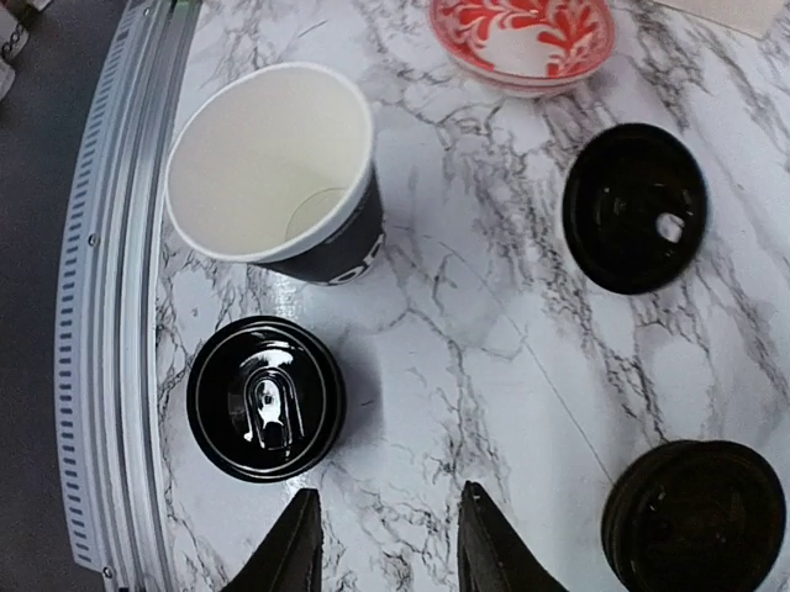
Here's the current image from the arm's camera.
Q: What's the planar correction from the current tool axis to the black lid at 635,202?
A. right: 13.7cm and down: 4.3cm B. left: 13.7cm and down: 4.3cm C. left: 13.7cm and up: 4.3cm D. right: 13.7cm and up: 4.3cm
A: D
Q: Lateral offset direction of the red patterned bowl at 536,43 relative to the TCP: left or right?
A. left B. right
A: B
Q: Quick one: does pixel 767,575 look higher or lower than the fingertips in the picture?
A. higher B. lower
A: B
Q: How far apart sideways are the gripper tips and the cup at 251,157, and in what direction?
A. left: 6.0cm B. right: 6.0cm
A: A
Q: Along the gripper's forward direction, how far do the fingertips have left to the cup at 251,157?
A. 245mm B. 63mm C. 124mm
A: C
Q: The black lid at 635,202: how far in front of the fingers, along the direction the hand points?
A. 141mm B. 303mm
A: A
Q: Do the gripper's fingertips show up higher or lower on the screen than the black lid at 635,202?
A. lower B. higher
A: A
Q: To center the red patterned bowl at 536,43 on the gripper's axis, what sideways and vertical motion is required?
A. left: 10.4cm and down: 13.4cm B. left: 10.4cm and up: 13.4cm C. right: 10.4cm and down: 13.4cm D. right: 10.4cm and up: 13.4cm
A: D
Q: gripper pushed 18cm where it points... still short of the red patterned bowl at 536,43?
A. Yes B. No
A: A
